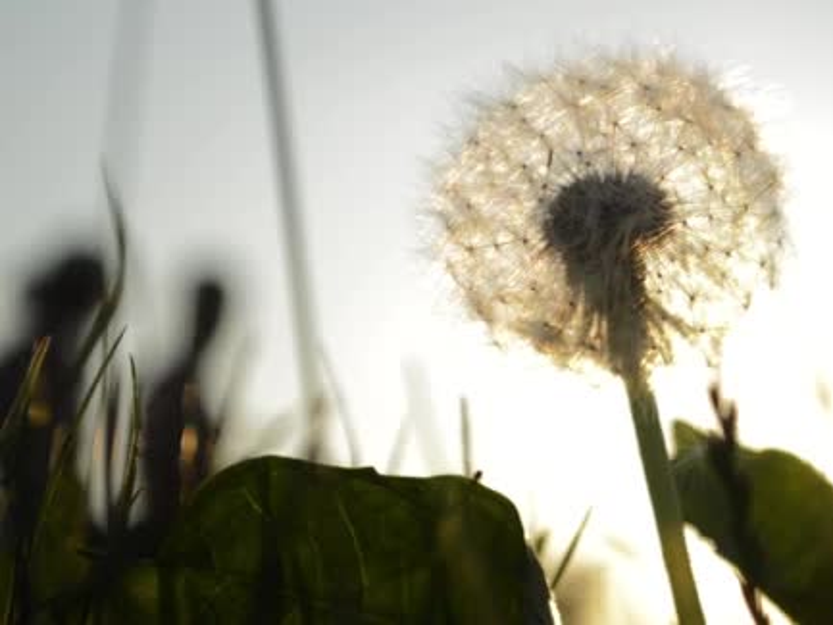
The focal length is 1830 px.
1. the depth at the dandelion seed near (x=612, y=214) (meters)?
Approximately 0.224 m
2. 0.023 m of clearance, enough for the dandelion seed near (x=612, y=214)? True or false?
False
